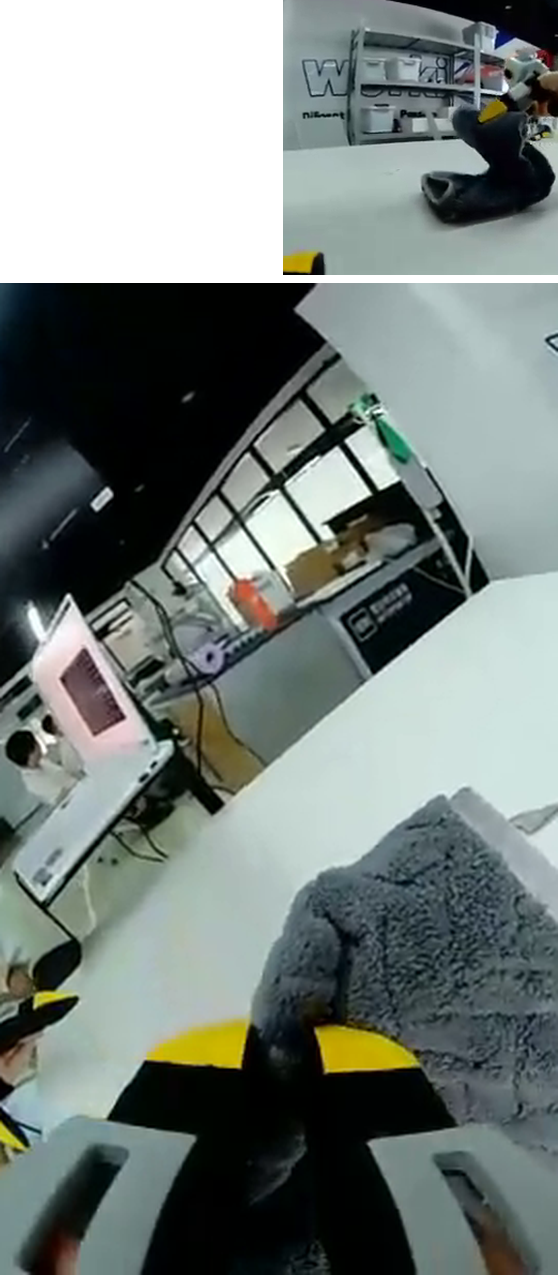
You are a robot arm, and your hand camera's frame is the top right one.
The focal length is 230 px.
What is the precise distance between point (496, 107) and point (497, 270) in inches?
10.41

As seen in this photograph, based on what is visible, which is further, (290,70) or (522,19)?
(522,19)

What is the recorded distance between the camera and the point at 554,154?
34.06 inches

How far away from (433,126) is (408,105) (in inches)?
20.54

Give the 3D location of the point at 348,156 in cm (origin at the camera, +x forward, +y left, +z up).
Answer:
(84.1, 27.9, -7.0)

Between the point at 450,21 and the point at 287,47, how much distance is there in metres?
2.549

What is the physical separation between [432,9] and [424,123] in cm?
198.7

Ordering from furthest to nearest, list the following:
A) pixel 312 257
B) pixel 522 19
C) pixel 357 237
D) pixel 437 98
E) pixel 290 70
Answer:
pixel 522 19
pixel 437 98
pixel 290 70
pixel 357 237
pixel 312 257

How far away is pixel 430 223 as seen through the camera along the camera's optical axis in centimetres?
30.2

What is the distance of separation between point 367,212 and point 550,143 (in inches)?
52.44

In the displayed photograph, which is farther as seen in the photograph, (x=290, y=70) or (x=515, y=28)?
(x=515, y=28)

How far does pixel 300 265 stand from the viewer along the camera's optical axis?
0.085m

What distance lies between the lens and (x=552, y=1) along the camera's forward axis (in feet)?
10.494

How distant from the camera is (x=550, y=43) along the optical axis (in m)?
4.529

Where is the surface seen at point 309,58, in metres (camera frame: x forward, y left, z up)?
(2.232, 1.287, 0.898)

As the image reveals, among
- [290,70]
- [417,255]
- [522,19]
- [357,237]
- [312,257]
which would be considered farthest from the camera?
[522,19]

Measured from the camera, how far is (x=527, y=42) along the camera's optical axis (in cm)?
448.6

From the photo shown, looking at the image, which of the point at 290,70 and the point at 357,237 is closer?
the point at 357,237

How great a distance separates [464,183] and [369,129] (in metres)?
2.199

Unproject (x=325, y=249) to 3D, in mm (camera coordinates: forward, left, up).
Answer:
(225, 117, -127)

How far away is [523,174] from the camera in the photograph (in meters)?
0.330

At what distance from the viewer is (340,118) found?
246.1cm

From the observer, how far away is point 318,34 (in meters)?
2.261
